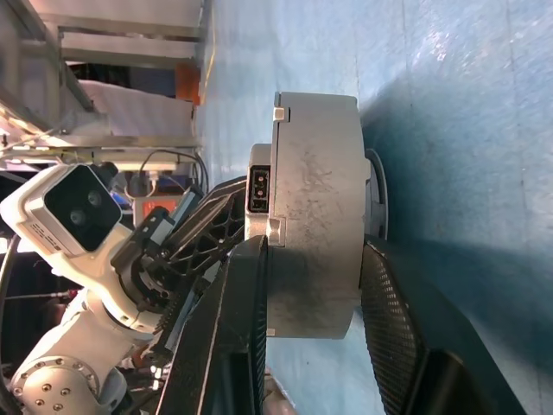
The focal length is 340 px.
**Question:** Camera-to-housing at pixel <314, 212> range in cm?
**Answer:** 9.1

**Question:** Is the spot at <364, 60> farther from the camera than the spot at <272, 70>, or is it the other way around?
**Answer:** spot at <272, 70>

**Question:** What's the distance from my viewpoint to the spot at <508, 245> in cm?
**Answer:** 8.3

